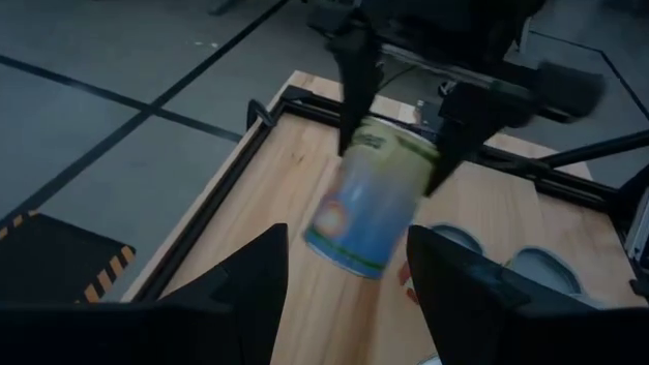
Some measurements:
Q: How far does the spot at (538, 247) sit from the spot at (9, 92)?
A. 1.68 m
B. 5.92 m
C. 3.89 m
D. 2.56 m
A: D
Q: Is the spot at (9, 190) further away from the camera than the spot at (9, 92)?
A. No
B. Yes
A: A
Q: What depth does the camera see the spot at (112, 11) at?
A. 2.71 m
B. 1.83 m
C. 4.03 m
A: A
Q: distance camera the spot at (198, 49)
A. 1.29 m
B. 2.52 m
A: B
Q: How far is it from the spot at (61, 146) over to the spot at (112, 11)?
A. 1.68 m
B. 3.13 m
A: A
Q: Is the spot at (538, 247) nearer to the camera than the spot at (61, 146), or the other way round?
A. the spot at (538, 247)
B. the spot at (61, 146)
A: A
Q: What's the depth to the spot at (99, 194)?
A. 0.70 m
B. 1.48 m
A: B
Q: Report the point-to-point distance between the spot at (99, 194) and the spot at (198, 49).
A. 1.48 m
B. 2.83 m
C. 0.41 m
D. 0.78 m
A: A
